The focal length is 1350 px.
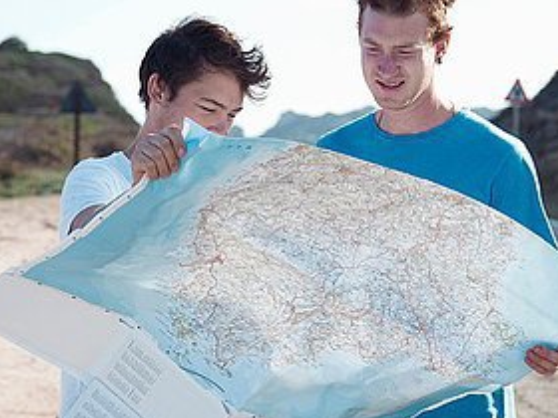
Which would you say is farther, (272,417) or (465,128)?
(465,128)

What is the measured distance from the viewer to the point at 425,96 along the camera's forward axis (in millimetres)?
3279

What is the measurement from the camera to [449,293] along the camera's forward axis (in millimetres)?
2903

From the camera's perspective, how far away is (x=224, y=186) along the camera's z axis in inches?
116

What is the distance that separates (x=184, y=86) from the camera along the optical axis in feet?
10.4

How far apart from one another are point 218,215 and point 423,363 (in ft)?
1.78

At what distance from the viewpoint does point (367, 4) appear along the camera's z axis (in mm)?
3239

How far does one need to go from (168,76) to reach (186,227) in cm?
43

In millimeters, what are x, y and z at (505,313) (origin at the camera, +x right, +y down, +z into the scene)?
(485, 224, 2891)

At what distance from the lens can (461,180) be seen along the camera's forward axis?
10.5ft

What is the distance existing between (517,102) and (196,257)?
108 feet

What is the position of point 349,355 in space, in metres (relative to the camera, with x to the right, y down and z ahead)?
(0.15, 0.31, 2.83)

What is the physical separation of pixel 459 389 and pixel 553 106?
2078 inches

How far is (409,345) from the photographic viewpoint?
286 cm

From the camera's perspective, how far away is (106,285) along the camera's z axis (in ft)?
9.35

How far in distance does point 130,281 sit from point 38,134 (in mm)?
56935

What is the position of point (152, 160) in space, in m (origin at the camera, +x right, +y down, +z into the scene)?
(-0.27, -0.10, 2.89)

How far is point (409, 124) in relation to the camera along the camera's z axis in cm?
334

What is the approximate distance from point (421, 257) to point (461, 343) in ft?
0.66
